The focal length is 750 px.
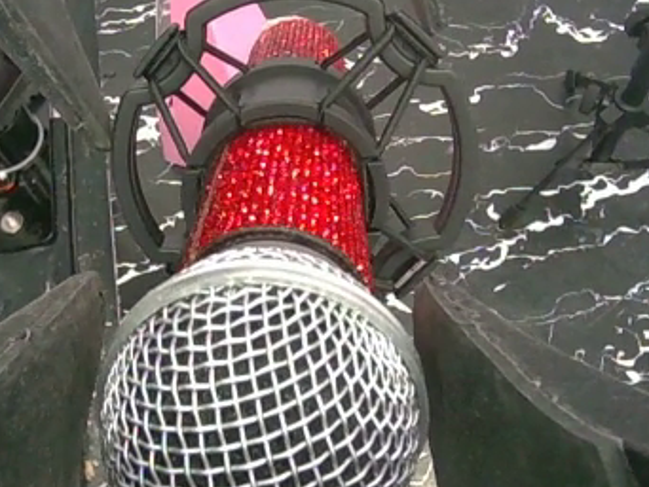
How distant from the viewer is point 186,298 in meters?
0.109

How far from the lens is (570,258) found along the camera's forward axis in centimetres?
58.6

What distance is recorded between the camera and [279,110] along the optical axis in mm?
177

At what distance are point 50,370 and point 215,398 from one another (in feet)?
0.098

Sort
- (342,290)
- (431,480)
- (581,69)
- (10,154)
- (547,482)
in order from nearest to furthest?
(547,482) → (342,290) → (431,480) → (10,154) → (581,69)

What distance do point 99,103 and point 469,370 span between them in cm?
12.6

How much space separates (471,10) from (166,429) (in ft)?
2.144

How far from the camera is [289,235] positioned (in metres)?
0.129

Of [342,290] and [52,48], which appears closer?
[342,290]

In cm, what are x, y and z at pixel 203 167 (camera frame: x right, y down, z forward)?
(-3.0, -1.9, 18.3)

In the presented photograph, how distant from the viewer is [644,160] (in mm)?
576

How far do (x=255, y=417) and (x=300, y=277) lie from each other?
0.069 ft

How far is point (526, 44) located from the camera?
67.0 centimetres

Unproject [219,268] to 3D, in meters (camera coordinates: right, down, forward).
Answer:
(-0.016, 0.004, 0.110)

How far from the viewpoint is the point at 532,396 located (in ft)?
0.294

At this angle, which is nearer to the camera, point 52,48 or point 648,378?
point 52,48

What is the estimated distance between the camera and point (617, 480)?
67 mm

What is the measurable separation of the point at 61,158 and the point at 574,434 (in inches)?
24.63

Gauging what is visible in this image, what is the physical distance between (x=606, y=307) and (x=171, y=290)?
1.688 ft

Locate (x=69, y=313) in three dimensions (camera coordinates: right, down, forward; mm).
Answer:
(-43, 12, 123)

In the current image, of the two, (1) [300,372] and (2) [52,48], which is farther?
(2) [52,48]

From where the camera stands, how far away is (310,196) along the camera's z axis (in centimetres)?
14.7

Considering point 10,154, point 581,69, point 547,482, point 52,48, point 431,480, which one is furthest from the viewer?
point 581,69
